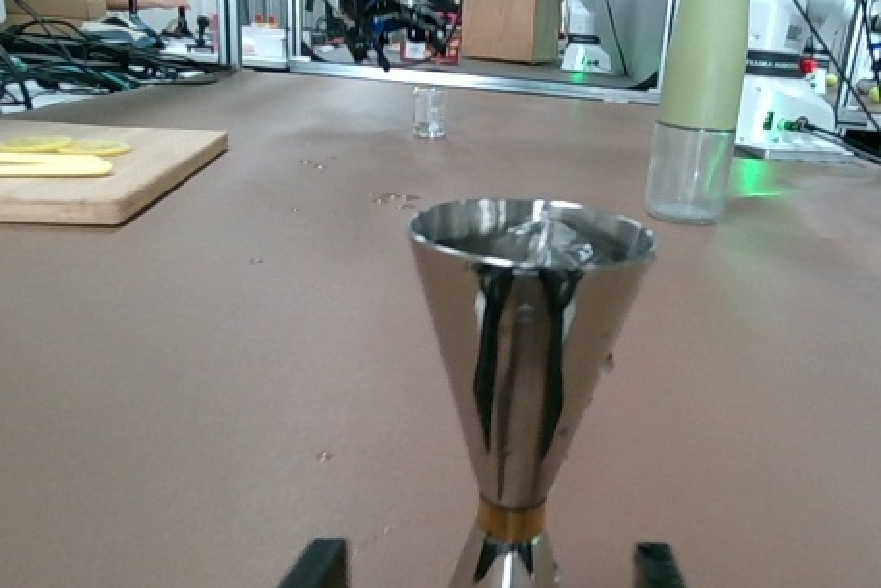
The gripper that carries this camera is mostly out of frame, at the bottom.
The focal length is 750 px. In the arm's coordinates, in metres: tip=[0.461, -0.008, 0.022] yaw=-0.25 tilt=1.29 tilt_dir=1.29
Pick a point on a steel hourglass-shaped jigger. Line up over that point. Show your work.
Steel hourglass-shaped jigger: at (530, 397)
Spot straight below the gripper: (491, 573)
Offset right in the picture: about 0.005 m
Offset up in the picture: about -0.018 m (as if seen from straight overhead; perspective puts the point's pixel above the landing spot)
Picture right, in the arm's axes = (cos(yaw), sin(yaw)) = (cos(-0.25), sin(-0.25)) = (0.969, -0.247)
Picture up, in the arm's axes = (-sin(yaw), cos(yaw)) = (0.247, 0.969)
Move = offset right * picture right + offset up * picture up = 0.005 * (0.969, -0.247) + (-0.018) * (0.247, 0.969) = (0.000, -0.019) m
New position = tip + move = (0.461, -0.008) + (0.000, -0.019) = (0.461, -0.027) m
Length of the move = sqrt(0.000^2 + (-0.019)^2) = 0.019 m
Lined up already (within 0.02 m)? 0.019 < 0.02, so yes
